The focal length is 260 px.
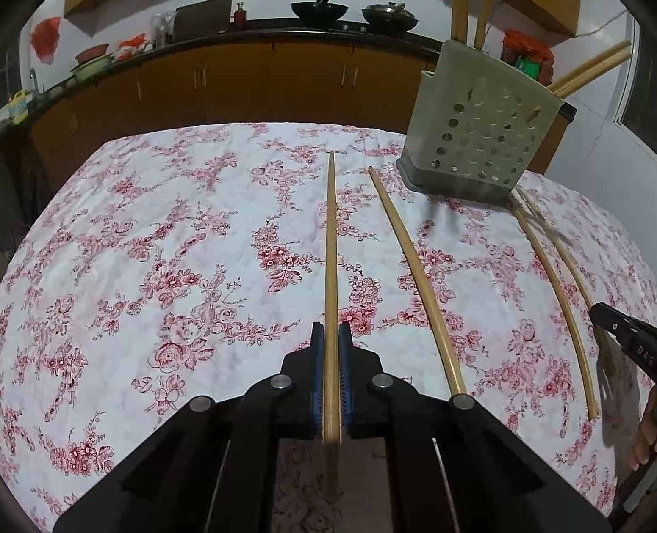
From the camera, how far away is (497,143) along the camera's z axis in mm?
181

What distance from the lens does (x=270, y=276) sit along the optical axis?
152 mm

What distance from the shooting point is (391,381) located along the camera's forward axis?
0.081 m

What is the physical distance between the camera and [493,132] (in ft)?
0.565

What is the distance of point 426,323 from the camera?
14.2 centimetres

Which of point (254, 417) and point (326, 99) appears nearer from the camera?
point (254, 417)

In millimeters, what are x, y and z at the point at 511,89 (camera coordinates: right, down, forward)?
(147, -143, 134)

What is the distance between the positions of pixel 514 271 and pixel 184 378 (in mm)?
241

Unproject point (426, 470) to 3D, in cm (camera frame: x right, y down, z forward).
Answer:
(2.3, 4.9, 4.5)

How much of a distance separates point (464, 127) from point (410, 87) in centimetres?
123.5

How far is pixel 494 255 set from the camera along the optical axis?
0.610ft

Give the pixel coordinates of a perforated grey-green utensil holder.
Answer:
(476,130)

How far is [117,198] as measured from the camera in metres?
0.185

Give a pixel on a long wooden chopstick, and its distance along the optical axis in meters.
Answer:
(331, 244), 0.170 meters

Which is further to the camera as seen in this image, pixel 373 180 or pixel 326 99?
pixel 326 99

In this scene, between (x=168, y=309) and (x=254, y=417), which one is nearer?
(x=254, y=417)

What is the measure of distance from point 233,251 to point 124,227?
108mm

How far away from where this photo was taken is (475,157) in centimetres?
19.7

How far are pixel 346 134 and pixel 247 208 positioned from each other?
0.578 feet
